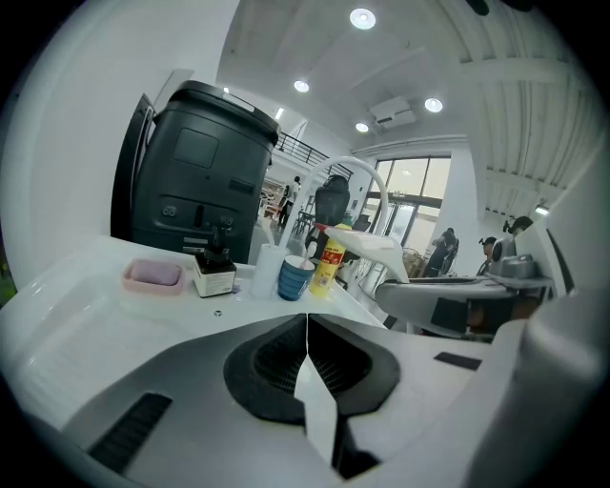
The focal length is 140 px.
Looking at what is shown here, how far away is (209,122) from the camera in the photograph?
1.242 ft

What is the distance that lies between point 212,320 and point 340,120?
703.6 cm

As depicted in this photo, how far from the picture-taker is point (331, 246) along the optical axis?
1.207 feet

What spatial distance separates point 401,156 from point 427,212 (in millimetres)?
2565

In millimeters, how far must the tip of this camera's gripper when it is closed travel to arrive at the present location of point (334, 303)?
303

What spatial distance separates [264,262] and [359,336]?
0.822 feet

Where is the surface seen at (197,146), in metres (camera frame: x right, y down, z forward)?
(-0.397, -0.356, 0.393)

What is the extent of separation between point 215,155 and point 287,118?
598.4 cm

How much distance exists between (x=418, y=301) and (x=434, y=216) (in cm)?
545.6

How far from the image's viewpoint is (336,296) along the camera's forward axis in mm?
406

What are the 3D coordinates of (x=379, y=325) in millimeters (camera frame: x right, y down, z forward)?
(182, 203, 304)

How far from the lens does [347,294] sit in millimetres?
417

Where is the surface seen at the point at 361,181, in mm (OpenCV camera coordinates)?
(2549, -2833, 6056)

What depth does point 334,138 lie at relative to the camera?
5.266 metres

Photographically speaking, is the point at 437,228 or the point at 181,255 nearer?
the point at 181,255

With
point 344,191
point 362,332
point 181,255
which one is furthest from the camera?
point 344,191

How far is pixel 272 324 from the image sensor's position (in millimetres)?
83

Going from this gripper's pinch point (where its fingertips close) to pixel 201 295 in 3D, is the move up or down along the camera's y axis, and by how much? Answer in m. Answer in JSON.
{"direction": "down", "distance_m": 0.044}

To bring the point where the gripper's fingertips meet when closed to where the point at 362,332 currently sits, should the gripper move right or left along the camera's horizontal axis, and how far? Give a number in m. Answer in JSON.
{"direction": "right", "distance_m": 0.023}

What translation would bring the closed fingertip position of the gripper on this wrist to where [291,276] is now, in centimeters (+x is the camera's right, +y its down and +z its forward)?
(-4.0, 1.8, 19.1)

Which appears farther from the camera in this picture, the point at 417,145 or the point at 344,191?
the point at 417,145

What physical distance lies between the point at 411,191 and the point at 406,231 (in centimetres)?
153.7

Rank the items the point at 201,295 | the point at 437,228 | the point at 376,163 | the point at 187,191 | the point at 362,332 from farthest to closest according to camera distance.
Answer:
1. the point at 376,163
2. the point at 437,228
3. the point at 187,191
4. the point at 201,295
5. the point at 362,332

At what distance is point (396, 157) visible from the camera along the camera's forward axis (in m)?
4.901

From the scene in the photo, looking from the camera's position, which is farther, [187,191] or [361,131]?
[361,131]

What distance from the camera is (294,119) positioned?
14.838ft

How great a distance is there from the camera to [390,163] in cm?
521.9
